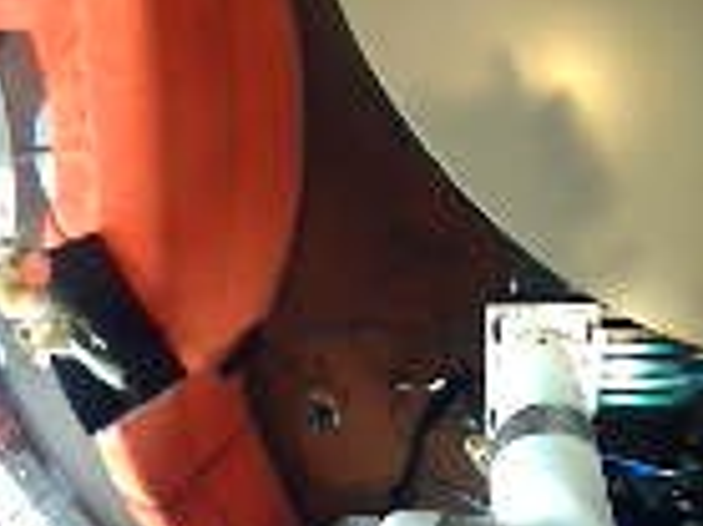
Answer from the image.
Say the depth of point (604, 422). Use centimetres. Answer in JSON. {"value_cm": 41.0}
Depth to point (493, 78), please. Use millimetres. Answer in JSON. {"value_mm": 291}
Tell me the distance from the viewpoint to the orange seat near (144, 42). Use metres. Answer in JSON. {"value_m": 0.545}
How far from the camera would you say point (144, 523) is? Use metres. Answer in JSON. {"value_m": 1.065}
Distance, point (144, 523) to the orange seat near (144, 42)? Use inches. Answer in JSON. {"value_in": 58.2}
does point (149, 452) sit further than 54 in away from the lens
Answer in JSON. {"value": false}
